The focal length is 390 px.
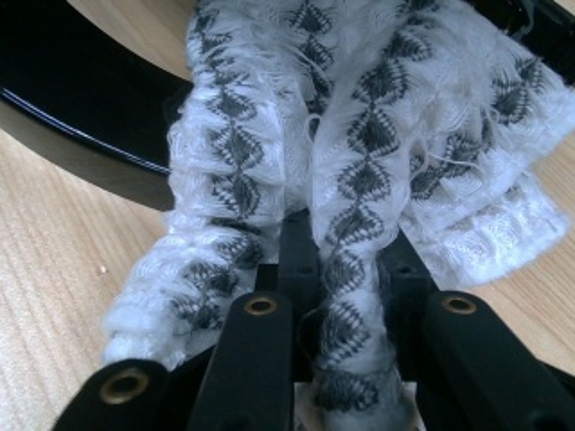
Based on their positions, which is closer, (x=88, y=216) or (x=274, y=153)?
(x=274, y=153)

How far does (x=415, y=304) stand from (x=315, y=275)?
20 mm

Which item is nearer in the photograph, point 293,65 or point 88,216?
point 293,65

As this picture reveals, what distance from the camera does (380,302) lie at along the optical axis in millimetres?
75

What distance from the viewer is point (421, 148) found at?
8.8cm

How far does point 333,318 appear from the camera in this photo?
0.074m

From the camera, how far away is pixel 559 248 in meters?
0.138

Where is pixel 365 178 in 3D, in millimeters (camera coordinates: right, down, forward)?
(16, -8, 80)

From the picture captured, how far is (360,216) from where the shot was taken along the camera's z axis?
0.260ft

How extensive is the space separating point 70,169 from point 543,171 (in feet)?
0.562

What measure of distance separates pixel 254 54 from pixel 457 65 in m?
0.045

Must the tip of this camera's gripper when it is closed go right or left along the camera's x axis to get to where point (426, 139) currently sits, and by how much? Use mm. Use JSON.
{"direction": "right", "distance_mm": 18}

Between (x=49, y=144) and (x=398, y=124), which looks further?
(x=49, y=144)

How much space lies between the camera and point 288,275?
74mm

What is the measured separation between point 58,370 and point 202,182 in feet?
0.182

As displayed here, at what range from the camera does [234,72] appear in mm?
85

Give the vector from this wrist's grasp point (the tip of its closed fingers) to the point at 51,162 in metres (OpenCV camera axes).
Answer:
(-0.081, -0.022, 0.002)

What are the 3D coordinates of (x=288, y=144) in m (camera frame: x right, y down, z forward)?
(0.000, -0.015, 0.085)

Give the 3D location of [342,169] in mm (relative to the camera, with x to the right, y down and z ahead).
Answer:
(11, -9, 80)

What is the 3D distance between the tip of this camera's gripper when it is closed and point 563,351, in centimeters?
8.3

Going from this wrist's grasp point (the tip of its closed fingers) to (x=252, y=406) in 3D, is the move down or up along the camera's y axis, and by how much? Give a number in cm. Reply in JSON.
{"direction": "down", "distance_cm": 1.8}

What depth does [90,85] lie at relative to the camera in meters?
0.112

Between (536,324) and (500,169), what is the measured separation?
6.2 cm

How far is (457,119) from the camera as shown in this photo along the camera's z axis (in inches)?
3.47

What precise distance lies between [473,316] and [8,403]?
97mm
